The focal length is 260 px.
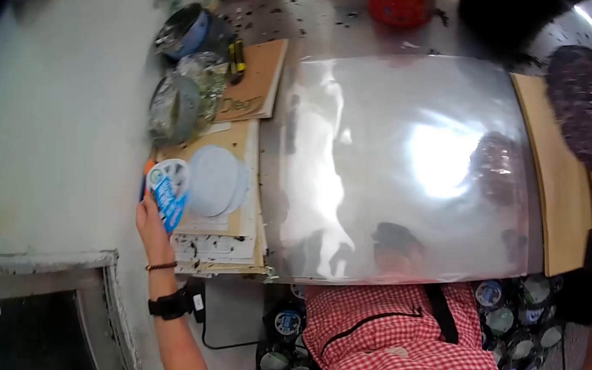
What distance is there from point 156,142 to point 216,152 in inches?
7.44

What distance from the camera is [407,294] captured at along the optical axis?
0.45 m

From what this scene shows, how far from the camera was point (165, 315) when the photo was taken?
31.8 centimetres

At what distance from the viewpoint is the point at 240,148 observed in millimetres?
536

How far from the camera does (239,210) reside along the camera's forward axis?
517 millimetres

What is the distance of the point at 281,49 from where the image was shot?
1.804 feet

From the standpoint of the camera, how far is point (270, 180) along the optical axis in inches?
20.46

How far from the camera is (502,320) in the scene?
2.493 feet

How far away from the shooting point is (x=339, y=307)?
0.48 meters

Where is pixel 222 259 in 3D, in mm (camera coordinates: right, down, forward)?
(-158, 149, 519)

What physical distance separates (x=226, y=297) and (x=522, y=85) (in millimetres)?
1042

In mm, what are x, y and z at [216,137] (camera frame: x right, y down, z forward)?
(-181, -109, 569)

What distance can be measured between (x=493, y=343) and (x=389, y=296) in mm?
788

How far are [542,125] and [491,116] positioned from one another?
0.11m

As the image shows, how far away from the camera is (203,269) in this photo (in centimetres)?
53.6

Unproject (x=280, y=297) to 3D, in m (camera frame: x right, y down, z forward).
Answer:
(-0.086, 0.498, 1.104)
